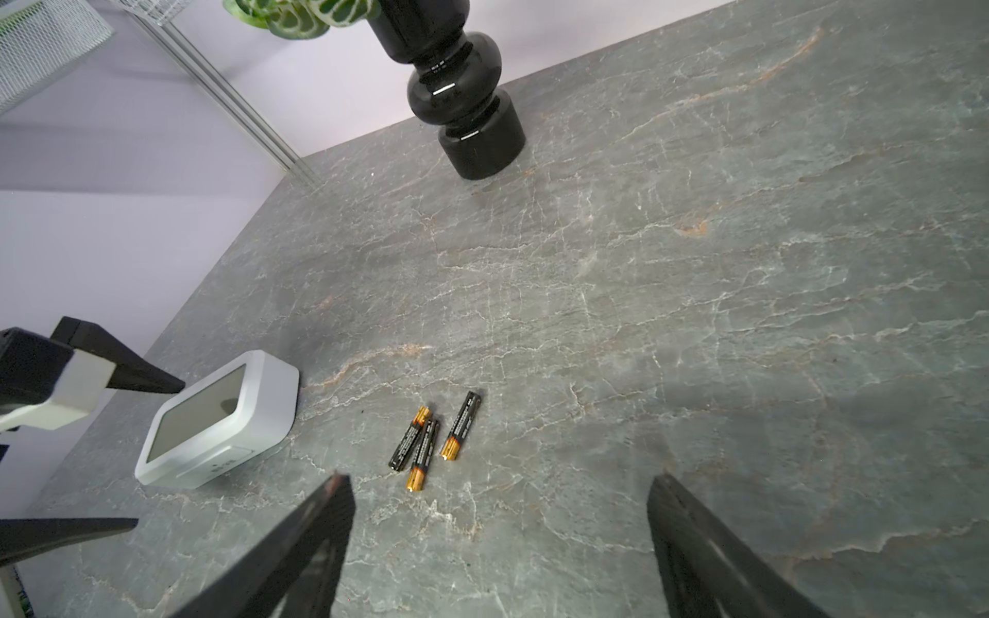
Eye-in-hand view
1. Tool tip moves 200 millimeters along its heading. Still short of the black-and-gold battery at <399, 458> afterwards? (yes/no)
no
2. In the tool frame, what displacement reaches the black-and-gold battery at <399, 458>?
Move 2.7 inches to the left, 4.4 inches down and 4.2 inches forward.
